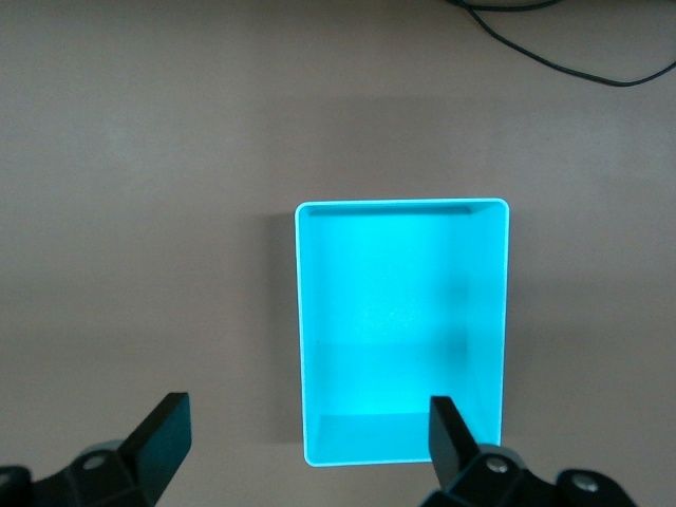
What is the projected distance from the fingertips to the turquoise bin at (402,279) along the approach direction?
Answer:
0.394 m
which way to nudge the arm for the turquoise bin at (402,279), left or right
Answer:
right
